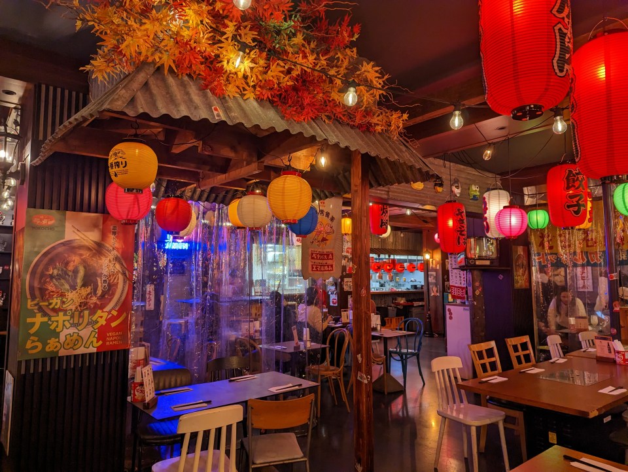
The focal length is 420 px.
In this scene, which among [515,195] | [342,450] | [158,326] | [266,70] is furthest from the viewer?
[515,195]

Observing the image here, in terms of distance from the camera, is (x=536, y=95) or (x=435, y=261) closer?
(x=536, y=95)

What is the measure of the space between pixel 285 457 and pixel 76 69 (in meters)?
3.67

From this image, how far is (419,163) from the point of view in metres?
3.96

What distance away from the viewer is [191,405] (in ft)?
10.9

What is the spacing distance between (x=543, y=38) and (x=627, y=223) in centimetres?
653

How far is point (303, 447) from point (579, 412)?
2.72 m

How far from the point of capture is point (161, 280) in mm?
5457

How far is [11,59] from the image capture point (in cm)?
345

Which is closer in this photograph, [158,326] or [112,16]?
[112,16]

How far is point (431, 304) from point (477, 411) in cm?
996

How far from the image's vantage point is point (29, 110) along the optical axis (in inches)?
150

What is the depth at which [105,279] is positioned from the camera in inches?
147

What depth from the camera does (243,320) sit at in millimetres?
6078

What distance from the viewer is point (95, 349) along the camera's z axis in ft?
12.0

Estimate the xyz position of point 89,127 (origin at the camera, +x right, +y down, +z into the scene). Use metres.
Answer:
(-1.66, -0.81, 3.12)

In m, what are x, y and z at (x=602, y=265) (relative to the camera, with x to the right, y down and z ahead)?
(5.30, 0.53, 7.71)

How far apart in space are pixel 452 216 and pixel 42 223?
186 inches

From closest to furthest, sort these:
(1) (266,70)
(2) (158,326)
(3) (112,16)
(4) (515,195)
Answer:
(3) (112,16) < (1) (266,70) < (2) (158,326) < (4) (515,195)

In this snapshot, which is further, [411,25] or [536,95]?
[411,25]

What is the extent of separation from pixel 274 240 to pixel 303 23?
331cm

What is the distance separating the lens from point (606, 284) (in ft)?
25.1

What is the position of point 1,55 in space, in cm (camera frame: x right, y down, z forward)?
(-254, -147, 342)
